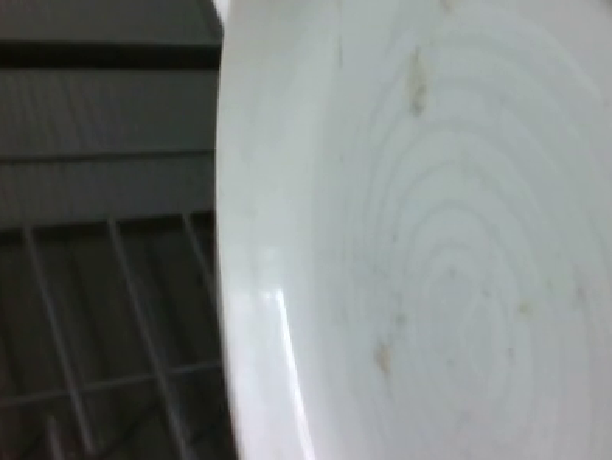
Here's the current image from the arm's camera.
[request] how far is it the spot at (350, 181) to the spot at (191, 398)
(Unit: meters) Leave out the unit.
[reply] 0.124
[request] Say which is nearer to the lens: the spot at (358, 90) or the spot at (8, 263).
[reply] spot at (358, 90)
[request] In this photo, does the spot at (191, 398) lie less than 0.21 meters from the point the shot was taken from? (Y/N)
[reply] N
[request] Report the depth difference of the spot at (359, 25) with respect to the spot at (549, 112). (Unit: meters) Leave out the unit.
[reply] 0.042
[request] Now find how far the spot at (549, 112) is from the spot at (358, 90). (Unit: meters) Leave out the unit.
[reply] 0.062
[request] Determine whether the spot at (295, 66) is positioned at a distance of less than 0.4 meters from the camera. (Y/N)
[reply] Y
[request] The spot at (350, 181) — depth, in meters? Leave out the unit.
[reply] 0.237
